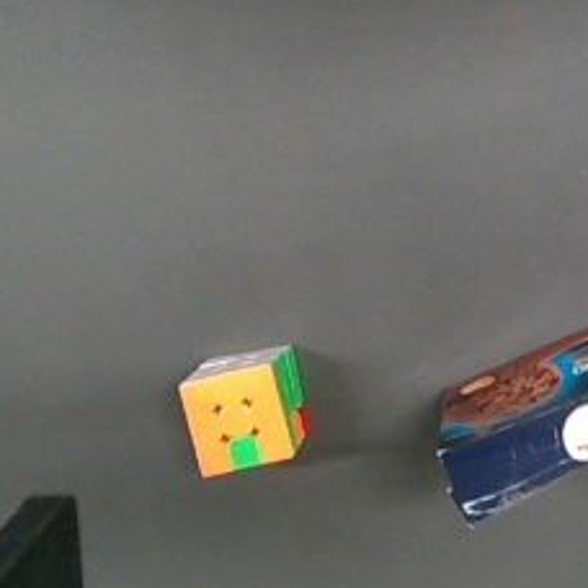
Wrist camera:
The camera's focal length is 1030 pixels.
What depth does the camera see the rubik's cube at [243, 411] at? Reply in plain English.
I'd say 56.1 centimetres.

